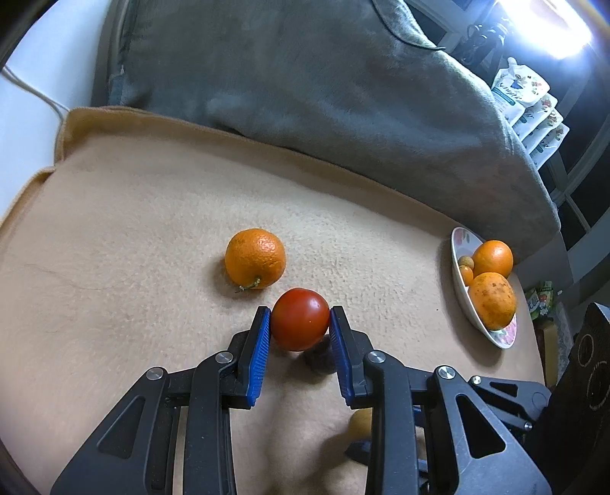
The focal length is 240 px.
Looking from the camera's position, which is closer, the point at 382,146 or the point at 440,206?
the point at 382,146

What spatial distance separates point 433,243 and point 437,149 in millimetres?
118

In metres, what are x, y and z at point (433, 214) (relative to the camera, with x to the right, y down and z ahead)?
(0.175, -0.050, 0.269)

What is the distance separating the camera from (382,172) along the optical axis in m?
0.226

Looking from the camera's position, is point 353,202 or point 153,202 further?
point 353,202

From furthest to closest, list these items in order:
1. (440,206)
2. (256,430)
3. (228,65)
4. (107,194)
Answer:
(440,206)
(228,65)
(107,194)
(256,430)

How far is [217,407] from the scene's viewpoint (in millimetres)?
55

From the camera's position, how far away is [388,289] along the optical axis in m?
0.189

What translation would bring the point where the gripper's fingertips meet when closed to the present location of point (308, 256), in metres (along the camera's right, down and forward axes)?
(0.006, -0.032, 0.043)

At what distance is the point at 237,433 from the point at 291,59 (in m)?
0.258

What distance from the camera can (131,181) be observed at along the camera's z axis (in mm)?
144

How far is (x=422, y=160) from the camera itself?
0.203 m

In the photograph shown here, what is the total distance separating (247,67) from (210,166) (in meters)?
0.096

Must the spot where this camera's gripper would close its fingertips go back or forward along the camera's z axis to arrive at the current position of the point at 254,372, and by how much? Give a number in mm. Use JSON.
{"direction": "back", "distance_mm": 54}

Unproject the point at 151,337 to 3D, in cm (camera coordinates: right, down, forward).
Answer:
(-8.0, 4.5, 10.2)

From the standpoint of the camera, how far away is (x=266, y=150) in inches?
8.16

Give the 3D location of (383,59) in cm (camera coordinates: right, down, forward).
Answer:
(7.0, -16.2, 13.7)

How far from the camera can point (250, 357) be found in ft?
0.264

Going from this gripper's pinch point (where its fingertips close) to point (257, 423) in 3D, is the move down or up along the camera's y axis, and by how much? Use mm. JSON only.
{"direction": "down", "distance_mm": 56}

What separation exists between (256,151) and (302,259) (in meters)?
0.115

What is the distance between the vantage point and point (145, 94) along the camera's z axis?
0.151 metres

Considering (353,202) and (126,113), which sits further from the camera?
(353,202)

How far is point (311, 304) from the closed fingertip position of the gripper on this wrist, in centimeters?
2.1

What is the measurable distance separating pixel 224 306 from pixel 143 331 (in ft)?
0.168

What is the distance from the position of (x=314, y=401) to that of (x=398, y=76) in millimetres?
255

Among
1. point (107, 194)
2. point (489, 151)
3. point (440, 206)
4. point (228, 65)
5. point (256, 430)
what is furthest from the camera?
point (440, 206)

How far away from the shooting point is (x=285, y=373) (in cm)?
12.3
